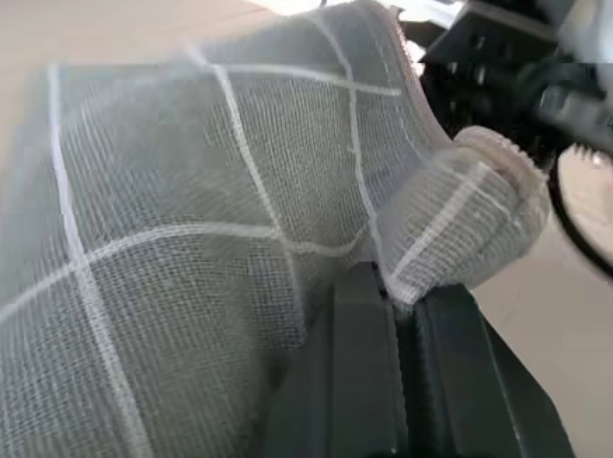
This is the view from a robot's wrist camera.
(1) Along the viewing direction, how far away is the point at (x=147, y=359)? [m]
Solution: Approximately 0.075 m
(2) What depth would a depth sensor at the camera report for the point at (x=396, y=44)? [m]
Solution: Approximately 0.133 m
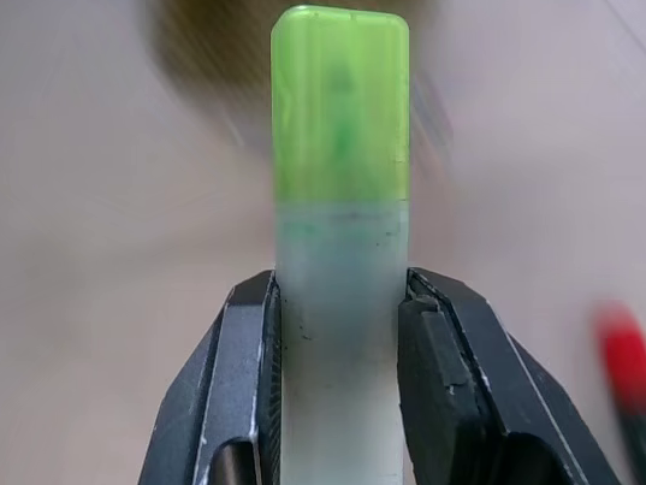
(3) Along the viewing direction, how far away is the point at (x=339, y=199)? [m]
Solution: Approximately 0.085 m
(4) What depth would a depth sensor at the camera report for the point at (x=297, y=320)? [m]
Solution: Approximately 0.089 m
